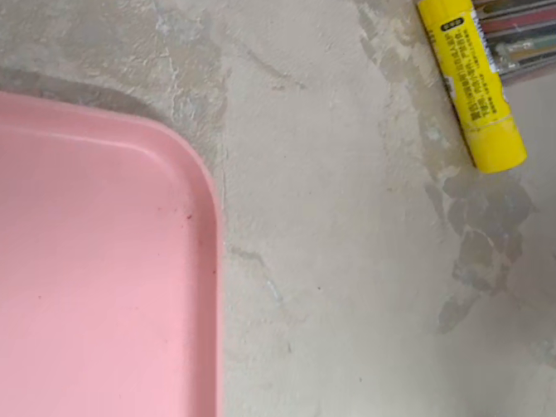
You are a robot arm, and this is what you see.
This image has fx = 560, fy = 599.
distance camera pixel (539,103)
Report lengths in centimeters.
approximately 38.6cm
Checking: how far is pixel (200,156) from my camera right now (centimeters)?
approximately 21.8cm
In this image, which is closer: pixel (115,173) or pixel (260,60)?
pixel (115,173)
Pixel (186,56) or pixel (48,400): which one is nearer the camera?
pixel (48,400)
